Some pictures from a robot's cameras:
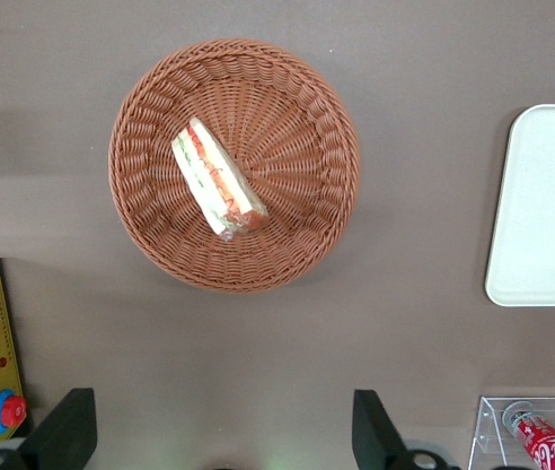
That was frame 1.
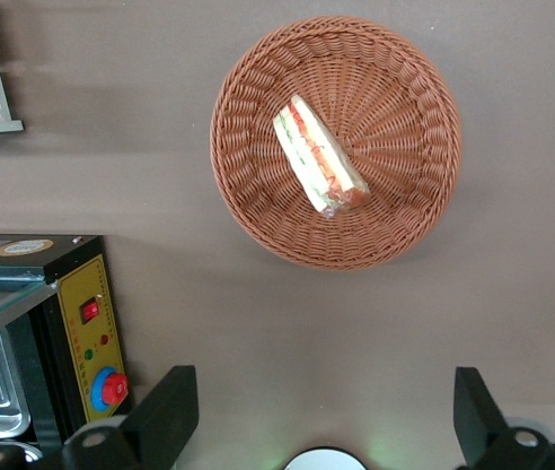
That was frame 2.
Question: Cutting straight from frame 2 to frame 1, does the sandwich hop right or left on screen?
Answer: left

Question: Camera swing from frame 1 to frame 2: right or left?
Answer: left

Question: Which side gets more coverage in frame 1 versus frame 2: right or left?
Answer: right

